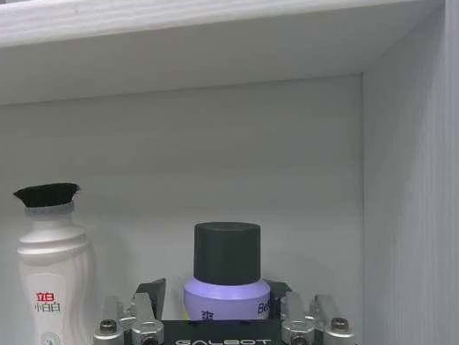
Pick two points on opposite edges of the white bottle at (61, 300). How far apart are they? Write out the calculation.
Physical size ≈ 3.4 cm
Edges: (29, 304), (93, 298)
Size in the image = √((93 − 29)² + (304 − 298)²) = 64 px
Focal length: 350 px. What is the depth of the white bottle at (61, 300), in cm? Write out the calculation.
Depth = focal length × physical size / size in the image = 350 × 3.4 / 64 = 18.6 cm
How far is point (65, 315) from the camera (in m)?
0.197
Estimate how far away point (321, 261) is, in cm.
23.1
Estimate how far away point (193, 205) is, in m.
0.238
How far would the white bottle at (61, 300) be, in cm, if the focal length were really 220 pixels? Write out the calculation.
Depth = focal length × physical size / size in the image = 220 × 3.4 / 64 = 11.7 cm
